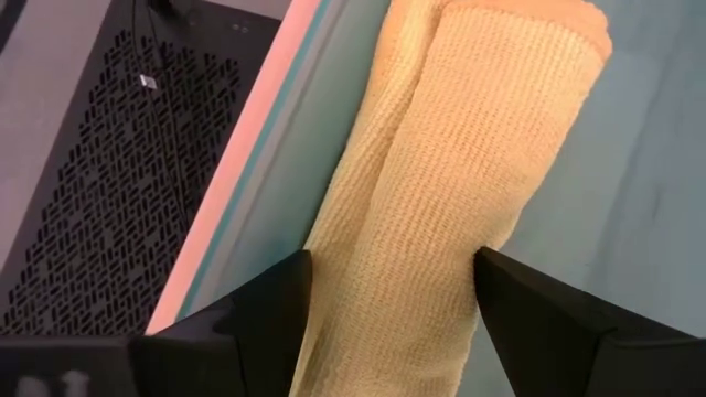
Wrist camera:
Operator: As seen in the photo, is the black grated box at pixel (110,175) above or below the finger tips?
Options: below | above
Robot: above
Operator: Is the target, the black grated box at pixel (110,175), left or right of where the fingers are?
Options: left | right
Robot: left
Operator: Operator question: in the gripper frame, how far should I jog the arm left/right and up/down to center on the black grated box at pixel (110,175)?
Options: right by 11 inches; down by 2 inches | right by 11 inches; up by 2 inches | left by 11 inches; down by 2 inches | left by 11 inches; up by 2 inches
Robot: left by 11 inches; down by 2 inches
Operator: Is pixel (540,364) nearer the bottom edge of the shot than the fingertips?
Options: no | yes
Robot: yes
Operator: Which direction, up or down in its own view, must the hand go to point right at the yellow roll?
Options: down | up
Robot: up
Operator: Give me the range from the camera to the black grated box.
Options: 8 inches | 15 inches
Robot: 15 inches
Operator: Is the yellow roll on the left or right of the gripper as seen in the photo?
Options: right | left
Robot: right
